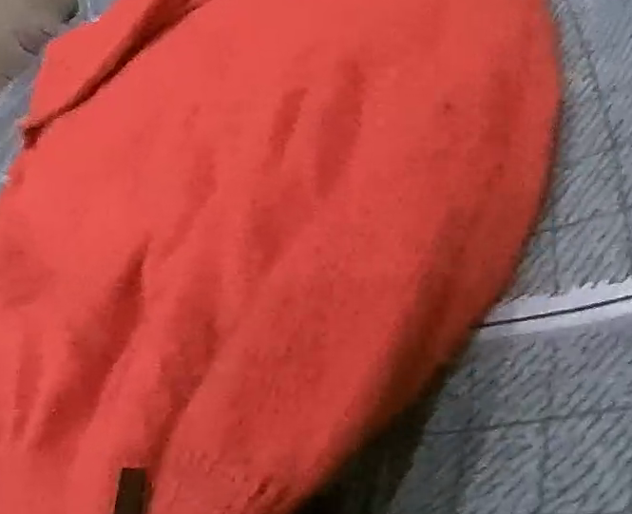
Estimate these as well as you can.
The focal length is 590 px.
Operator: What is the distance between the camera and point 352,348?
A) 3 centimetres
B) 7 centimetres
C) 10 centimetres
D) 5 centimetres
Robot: C) 10 centimetres
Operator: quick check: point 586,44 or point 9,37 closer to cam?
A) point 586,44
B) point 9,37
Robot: A) point 586,44
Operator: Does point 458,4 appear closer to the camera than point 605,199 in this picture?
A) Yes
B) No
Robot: B) No
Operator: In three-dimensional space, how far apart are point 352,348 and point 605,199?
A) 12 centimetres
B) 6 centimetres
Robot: B) 6 centimetres
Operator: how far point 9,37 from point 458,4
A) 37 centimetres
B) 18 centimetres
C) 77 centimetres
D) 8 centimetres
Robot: C) 77 centimetres
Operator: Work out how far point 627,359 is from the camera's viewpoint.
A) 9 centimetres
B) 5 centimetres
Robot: A) 9 centimetres
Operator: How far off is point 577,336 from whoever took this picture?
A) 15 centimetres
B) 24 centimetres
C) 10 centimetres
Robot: C) 10 centimetres
